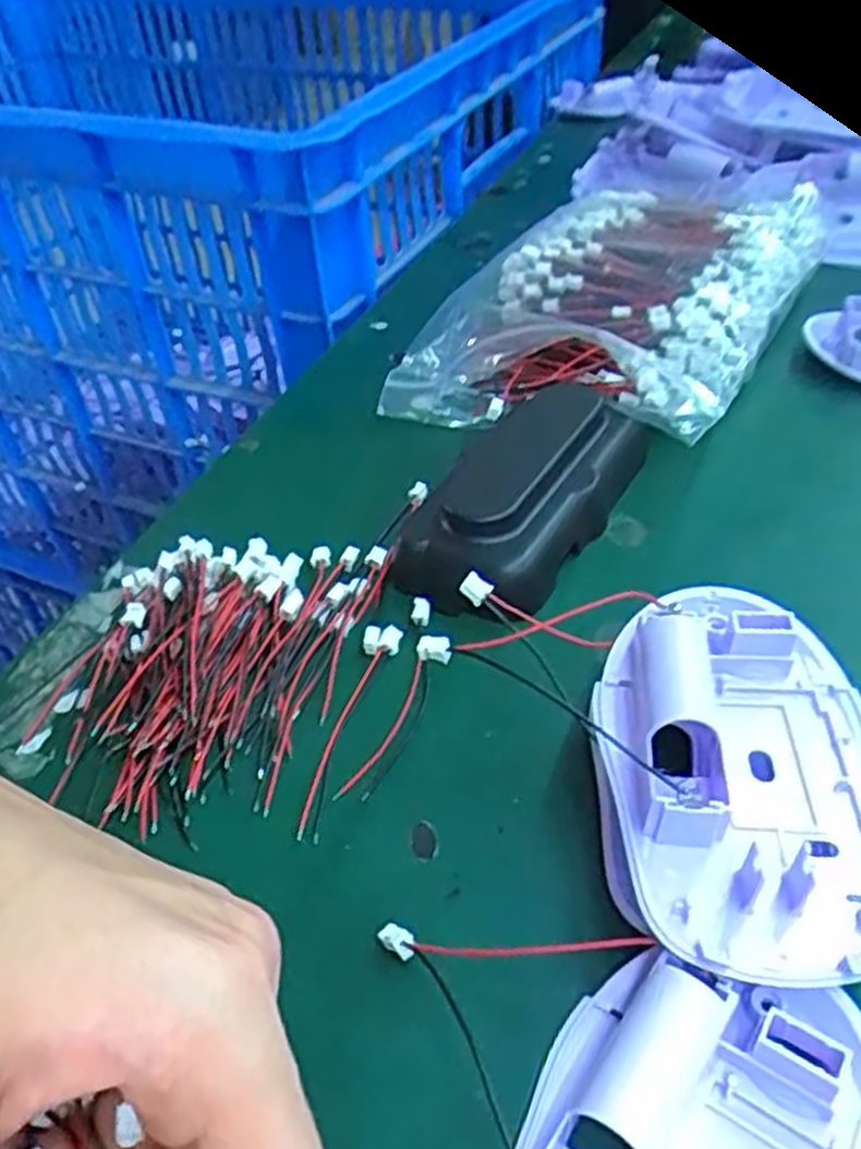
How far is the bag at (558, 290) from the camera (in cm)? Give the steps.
Edges: (378, 413), (818, 192)
Physical span ≈ 20.4 cm
Span in pixels = √((818 - 378)² + (413 - 192)²) = 492 px
Focal length ≈ 870 px
Distance from the camera = focal length × physical span / span in pixels = 870 × 20.4 / 492 = 36.1 cm
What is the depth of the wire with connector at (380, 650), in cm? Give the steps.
Edges: (378, 626), (301, 839)
Physical span ≈ 6.2 cm
Span in pixels = √((378 - 301)² + (839 - 626)²) = 226 px
Distance from the camera = focal length × physical span / span in pixels = 870 × 6.2 / 226 = 23.9 cm
